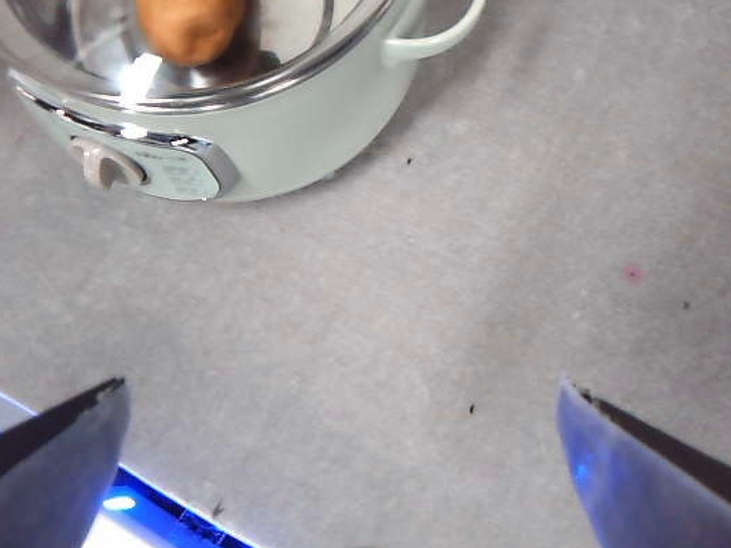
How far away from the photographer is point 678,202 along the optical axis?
0.411 meters

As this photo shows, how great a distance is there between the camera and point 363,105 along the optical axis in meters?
0.338

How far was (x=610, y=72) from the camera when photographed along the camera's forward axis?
1.415ft

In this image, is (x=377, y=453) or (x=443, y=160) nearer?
(x=377, y=453)

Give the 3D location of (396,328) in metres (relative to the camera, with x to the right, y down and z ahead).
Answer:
(0.020, 0.035, 0.395)

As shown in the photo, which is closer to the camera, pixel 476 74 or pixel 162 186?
pixel 162 186

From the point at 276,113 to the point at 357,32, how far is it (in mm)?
53

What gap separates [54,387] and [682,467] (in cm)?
39.1

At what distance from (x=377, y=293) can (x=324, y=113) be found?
12.9 cm

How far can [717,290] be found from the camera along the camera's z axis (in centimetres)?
39.9

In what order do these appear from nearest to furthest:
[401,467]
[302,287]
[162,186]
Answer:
[162,186] → [401,467] → [302,287]

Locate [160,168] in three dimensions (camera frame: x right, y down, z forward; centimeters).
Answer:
(-10.6, -5.5, 32.0)

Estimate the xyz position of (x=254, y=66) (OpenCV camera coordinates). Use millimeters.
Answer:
(-70, -132, 393)

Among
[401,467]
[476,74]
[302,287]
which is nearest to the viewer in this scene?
[401,467]

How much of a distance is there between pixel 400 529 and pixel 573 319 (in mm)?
168

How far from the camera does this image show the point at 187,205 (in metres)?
0.413

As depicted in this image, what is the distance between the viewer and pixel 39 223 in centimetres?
41.1

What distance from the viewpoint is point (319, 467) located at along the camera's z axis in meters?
0.377

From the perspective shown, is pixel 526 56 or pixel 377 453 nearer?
pixel 377 453

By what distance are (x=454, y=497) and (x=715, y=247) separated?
380 mm

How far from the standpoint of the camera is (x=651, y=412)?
0.383 m

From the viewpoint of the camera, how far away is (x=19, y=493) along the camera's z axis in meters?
0.073

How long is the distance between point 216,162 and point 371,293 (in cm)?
13.5
